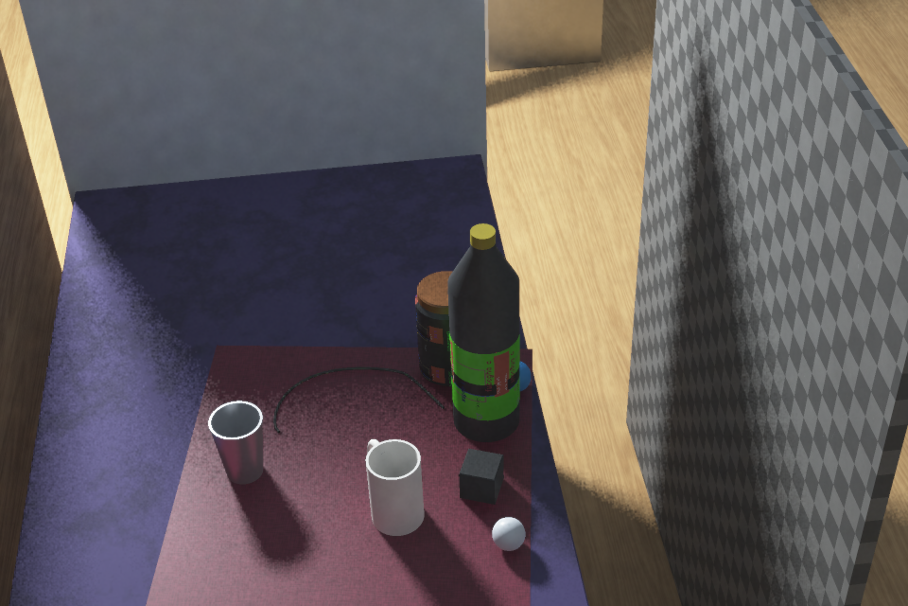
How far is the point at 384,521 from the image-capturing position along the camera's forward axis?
1645 mm

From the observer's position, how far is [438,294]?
5.841ft

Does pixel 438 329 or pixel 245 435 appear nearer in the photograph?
pixel 245 435

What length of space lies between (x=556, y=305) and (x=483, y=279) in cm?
145.1

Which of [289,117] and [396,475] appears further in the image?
[289,117]

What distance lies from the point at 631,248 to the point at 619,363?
1.307 ft

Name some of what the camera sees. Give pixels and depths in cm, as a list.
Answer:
- ball [508, 534]: 160.9 cm
- cup [238, 439]: 166.5 cm

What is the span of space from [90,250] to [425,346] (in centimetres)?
61.8

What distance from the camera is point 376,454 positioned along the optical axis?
1.642 m

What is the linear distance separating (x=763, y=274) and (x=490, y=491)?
446 millimetres

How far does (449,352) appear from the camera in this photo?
5.931ft

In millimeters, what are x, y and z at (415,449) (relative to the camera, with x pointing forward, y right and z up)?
(1629, -46, -175)

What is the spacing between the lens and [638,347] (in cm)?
256.6

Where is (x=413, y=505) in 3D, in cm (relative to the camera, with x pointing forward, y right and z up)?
(163.5, -4.8, -24.2)

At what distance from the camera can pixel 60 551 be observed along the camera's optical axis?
1656 millimetres

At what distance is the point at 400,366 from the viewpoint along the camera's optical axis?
6.194 feet

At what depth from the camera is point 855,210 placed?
1403 mm

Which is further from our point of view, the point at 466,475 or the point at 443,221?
the point at 443,221
